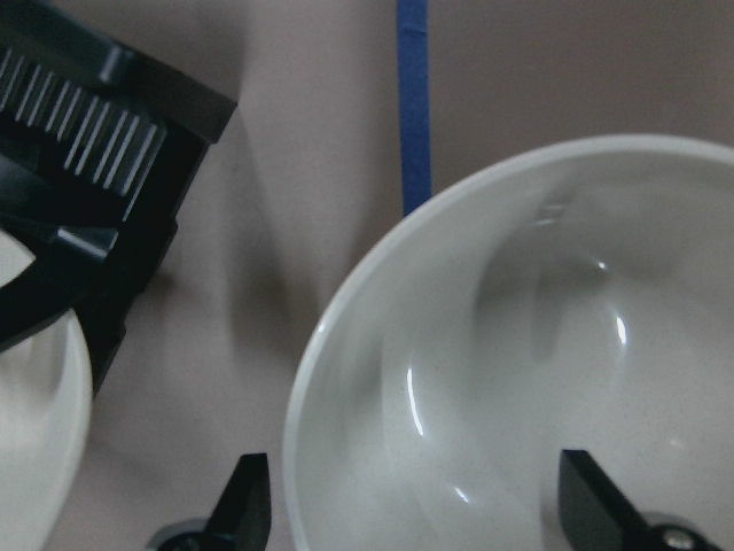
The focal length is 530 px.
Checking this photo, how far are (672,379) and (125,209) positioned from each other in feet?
0.649

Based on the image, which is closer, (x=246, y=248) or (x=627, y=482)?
(x=246, y=248)

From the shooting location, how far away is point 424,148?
178 mm

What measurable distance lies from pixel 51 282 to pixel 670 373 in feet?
0.682

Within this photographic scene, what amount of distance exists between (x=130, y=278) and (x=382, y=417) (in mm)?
96

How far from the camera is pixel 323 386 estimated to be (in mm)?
137

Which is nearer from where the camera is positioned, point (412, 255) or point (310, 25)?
point (412, 255)

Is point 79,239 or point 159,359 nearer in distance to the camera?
point 79,239

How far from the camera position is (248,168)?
17.9cm

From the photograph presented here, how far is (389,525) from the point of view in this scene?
6.72 inches

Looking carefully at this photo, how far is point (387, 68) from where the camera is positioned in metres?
0.173

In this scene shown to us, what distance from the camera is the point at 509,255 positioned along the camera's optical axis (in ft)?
0.612

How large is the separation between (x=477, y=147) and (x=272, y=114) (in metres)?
0.069

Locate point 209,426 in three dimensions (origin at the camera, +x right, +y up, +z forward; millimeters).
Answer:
(-60, -55, 197)

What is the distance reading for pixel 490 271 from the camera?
0.615 ft

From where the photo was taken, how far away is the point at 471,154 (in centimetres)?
17.9

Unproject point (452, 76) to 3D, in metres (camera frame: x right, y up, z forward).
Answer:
(0.027, 0.066, 0.174)

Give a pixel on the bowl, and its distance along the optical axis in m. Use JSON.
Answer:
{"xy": [515, 343], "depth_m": 0.193}
